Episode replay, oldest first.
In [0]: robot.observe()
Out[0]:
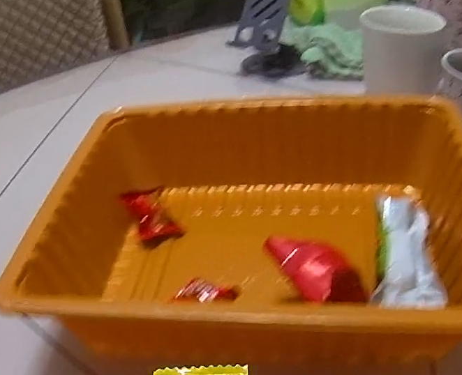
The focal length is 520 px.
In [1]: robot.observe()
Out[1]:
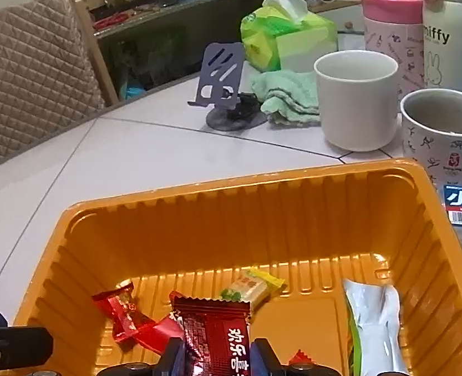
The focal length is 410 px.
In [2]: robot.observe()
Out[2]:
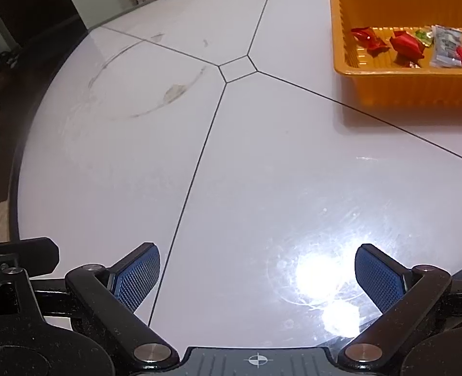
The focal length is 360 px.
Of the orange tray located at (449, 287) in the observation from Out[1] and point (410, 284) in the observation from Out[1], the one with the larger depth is point (410, 284) in the observation from Out[1].
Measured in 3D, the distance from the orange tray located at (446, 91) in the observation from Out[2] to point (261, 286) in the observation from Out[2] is 28.0 centimeters.
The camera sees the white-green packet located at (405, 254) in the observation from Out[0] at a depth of 29.6 centimeters.
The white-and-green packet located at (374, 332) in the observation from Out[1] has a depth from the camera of 22.0 centimeters.
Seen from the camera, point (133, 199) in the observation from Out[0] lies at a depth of 38.1 centimeters.
